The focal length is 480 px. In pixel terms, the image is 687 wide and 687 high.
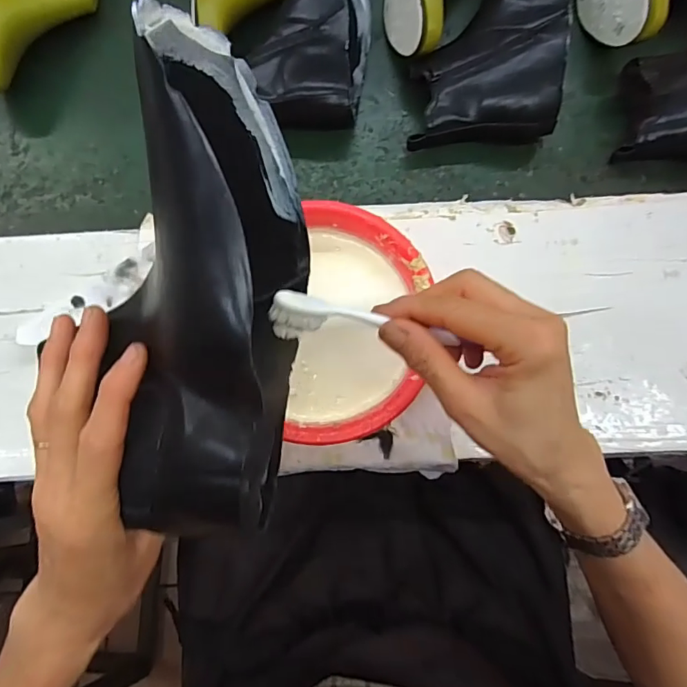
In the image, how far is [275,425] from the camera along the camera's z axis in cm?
26.4

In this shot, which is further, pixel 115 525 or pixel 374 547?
pixel 374 547

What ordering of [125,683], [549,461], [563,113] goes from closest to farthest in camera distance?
[549,461]
[563,113]
[125,683]

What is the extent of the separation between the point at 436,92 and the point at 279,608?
0.52 m

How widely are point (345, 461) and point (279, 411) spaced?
189mm

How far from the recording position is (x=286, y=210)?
0.26 m

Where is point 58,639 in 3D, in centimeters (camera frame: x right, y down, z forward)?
(-15.1, 15.5, 25.4)

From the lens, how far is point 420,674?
0.36 meters

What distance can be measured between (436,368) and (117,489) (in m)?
0.18

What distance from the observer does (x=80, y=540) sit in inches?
8.87

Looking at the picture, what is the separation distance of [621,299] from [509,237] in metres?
0.12

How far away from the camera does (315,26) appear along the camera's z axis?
19.73 inches

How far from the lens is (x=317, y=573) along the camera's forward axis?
1.470 ft

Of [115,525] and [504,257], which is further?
[504,257]

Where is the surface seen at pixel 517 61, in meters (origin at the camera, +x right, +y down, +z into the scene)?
(0.176, -0.290, 0.485)

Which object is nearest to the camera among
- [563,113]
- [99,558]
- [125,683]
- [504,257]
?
[99,558]

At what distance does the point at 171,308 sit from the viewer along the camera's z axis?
0.21 metres

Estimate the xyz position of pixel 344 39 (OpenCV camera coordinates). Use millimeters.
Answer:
(0, -336, 502)

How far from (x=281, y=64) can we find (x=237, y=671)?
565 mm

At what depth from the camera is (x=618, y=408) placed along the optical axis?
0.46 meters

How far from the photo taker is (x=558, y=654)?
45.8 centimetres

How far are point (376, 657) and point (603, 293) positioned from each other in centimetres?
36.9

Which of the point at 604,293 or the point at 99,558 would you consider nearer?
the point at 99,558
